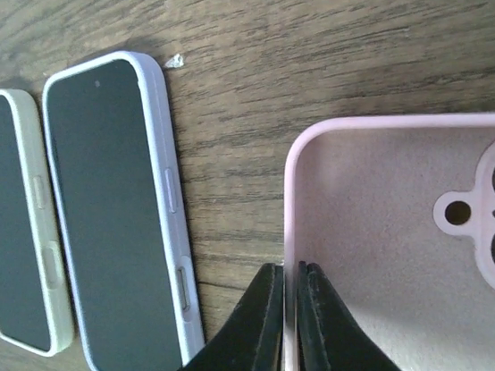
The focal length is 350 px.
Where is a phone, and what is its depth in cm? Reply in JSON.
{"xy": [37, 321], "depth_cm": 19.6}
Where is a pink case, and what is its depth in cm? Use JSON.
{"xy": [372, 182], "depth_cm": 10.1}
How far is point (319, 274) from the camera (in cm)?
8.4
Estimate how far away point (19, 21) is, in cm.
18.8
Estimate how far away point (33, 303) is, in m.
0.196
